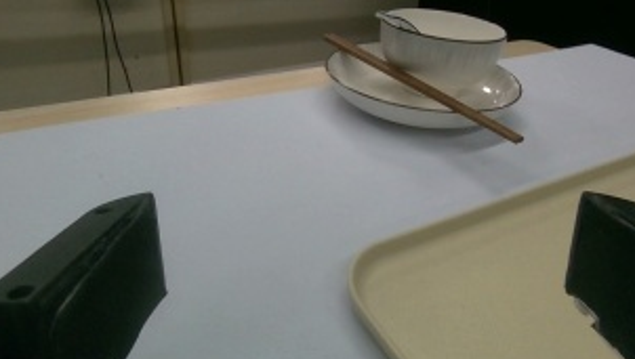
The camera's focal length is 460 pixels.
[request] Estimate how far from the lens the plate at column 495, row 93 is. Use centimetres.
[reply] Roughly 42.9 cm from the viewpoint.
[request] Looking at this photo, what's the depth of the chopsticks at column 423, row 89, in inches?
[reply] It's about 14.7 in away.
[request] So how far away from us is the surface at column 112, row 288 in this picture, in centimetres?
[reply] The depth is 7.5 cm.
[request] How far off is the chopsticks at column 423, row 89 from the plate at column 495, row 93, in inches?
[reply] roughly 3.9 in
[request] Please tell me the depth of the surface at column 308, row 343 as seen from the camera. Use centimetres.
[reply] 20.6 cm, roughly.
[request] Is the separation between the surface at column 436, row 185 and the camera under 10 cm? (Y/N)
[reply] N.
